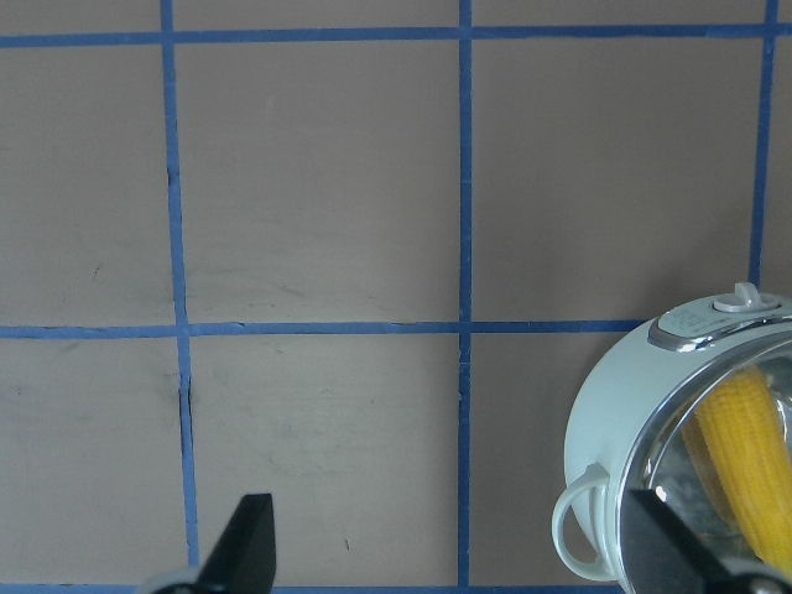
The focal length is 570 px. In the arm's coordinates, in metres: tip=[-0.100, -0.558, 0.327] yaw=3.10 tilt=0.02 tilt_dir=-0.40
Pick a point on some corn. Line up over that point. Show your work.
Corn: pixel (738, 415)
Spot straight below the gripper: (422, 328)
Error right in the picture ≈ 0.215 m
Error up in the picture ≈ -0.048 m
Picture right, in the arm's axes = (cos(yaw), sin(yaw)) = (cos(3.10), sin(3.10)) = (-0.999, 0.042)
Picture up, in the arm's axes = (-sin(yaw), cos(yaw)) = (-0.042, -0.999)
Move = error right · picture right + error up · picture up = 0.215 · (-0.999, 0.042) + (-0.048) · (-0.042, -0.999) = (-0.213, 0.057) m
Target = tip + move = (-0.100, -0.558) + (-0.213, 0.057) = (-0.313, -0.501) m
Distance to move = √((-0.213)² + 0.057²) = 0.220 m
Lined up before moving (within 0.02 m)? 0.220 ≥ 0.02, so no
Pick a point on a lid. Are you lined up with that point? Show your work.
Lid: pixel (713, 458)
Spot straight below the gripper: (422, 328)
Error right in the picture ≈ 0.212 m
Error up in the picture ≈ -0.088 m
Picture right, in the arm's axes = (cos(yaw), sin(yaw)) = (cos(3.10), sin(3.10)) = (-0.999, 0.042)
Picture up, in the arm's axes = (-sin(yaw), cos(yaw)) = (-0.042, -0.999)
Move = error right · picture right + error up · picture up = 0.212 · (-0.999, 0.042) + (-0.088) · (-0.042, -0.999) = (-0.208, 0.097) m
Target = tip + move = (-0.100, -0.558) + (-0.208, 0.097) = (-0.308, -0.461) m
Distance to move = √((-0.208)² + 0.097²) = 0.230 m
Lined up (within 0.02 m)? 0.230 ≥ 0.02, so no
